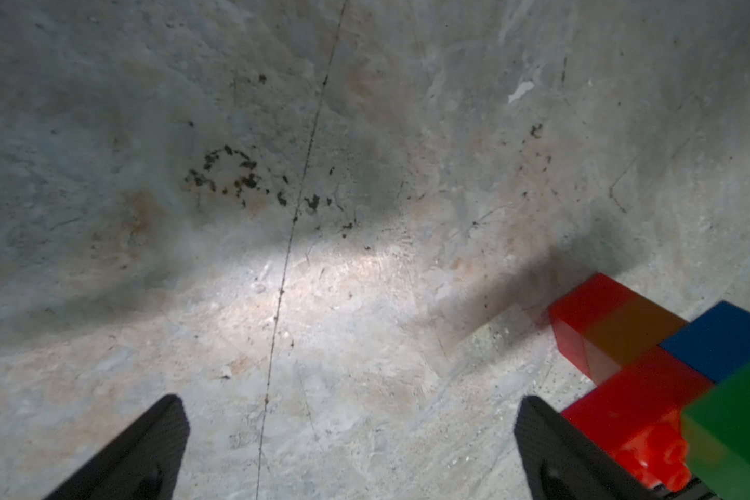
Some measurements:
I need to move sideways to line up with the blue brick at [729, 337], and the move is 14.4cm to the right.
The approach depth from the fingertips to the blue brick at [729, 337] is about 3.5cm.
